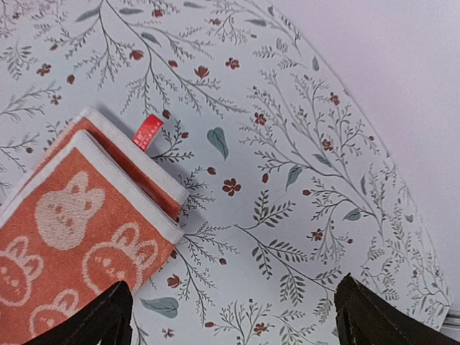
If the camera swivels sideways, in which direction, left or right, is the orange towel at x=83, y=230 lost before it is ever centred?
right
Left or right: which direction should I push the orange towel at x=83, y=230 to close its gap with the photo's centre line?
right
